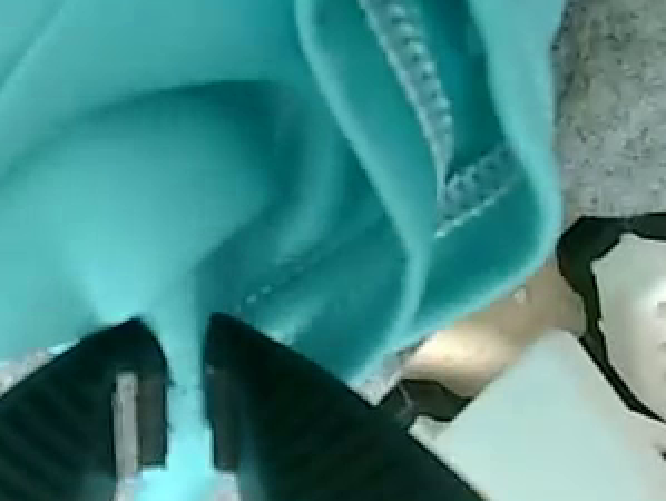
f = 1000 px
the spot at pixel x=562, y=466 camera distance	187 millimeters
the spot at pixel x=644, y=372 z distance from camera	203 millimeters
depth reading for the spot at pixel x=246, y=406	116 millimeters
the spot at pixel x=557, y=488 camera range	184 millimeters
the spot at pixel x=112, y=468 ↔ the spot at pixel x=557, y=488 distance	98 millimeters
